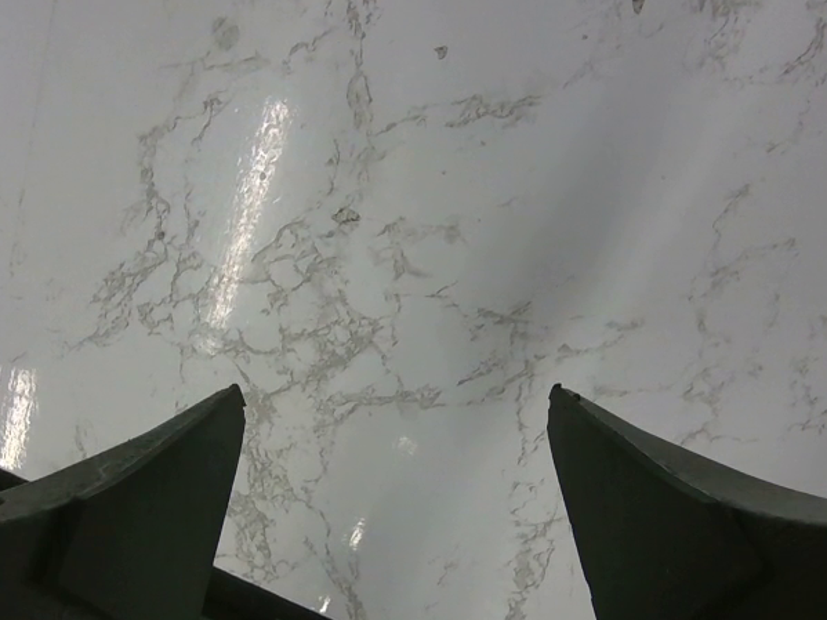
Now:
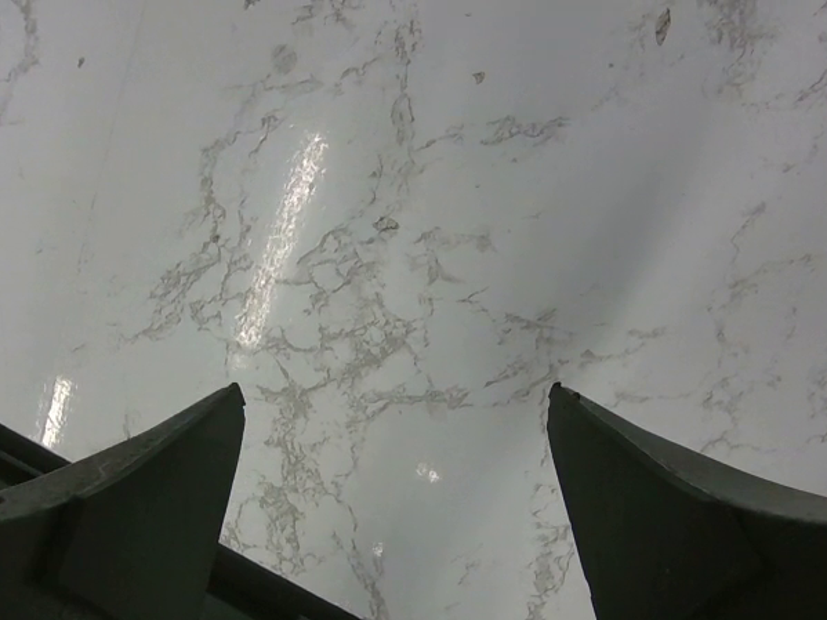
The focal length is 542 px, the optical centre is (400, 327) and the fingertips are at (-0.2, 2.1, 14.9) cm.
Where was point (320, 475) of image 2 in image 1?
[289, 481]
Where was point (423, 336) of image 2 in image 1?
[390, 334]
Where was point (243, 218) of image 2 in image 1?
[190, 213]
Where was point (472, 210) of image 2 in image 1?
[439, 199]
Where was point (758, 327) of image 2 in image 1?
[740, 316]
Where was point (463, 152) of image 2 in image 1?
[427, 136]
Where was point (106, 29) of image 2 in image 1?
[18, 0]
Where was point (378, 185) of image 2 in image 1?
[336, 174]
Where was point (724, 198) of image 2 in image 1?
[705, 180]
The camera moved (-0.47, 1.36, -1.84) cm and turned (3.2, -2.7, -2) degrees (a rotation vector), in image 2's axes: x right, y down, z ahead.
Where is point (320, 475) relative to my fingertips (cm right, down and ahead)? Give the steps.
Same point in image 1: (289, 481)
Lens distortion: small
Corrected for the turn = (289, 481) rotated by (-3.2, 2.7, 2) degrees = (308, 509)
Disparity in y = 509 - 475 = 34 px
Pixels from centre = 509 - 327 = 182 px
Depth = (focal length * move down - pixels from centre * move ahead) / disparity = (542 * 1.36 - 182 * (-1.84)) / 34 = (737.12 - (-334.88)) / 34 = 1072 / 34 = 31.5 cm
Right of the camera = (x - centre x) * depth / focal length = (320 - 400) * 31.5 / 542 = -4.6 cm
Down from the camera = (y - centre y) * depth / focal length = (475 - 327) * 31.5 / 542 = 8.6 cm
From the fingertips = (right, down, depth) - fingertips = (-4.6, 8.6, 31.5) - (-0.2, 2.1, 14.9) = (-4.4, 6.5, 16.6) cm
Would the fingertips close on that exact spot? no
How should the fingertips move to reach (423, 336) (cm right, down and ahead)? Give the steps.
Same point in image 1: (390, 334)
Lens distortion: small
Corrected for the turn = (390, 334) rotated by (-3.2, 2.7, 2) degrees = (415, 364)
Disparity in y = 364 - 336 = 28 px
Pixels from centre = 364 - 327 = 37 px
Depth = (focal length * move down - pixels from centre * move ahead) / disparity = (542 * 1.36 - 37 * (-1.84)) / 28 = (737.12 - (-68.08)) / 28 = 805.2 / 28 = 28.8 cm
Right of the camera = (x - centre x) * depth / focal length = (423 - 400) * 28.8 / 542 = 1.2 cm
Down from the camera = (y - centre y) * depth / focal length = (336 - 327) * 28.8 / 542 = 0.5 cm
From the fingertips = (right, down, depth) - fingertips = (1.2, 0.5, 28.8) - (-0.2, 2.1, 14.9) = (1.4, -1.6, 13.9) cm
Would the fingertips close on that exact spot? no
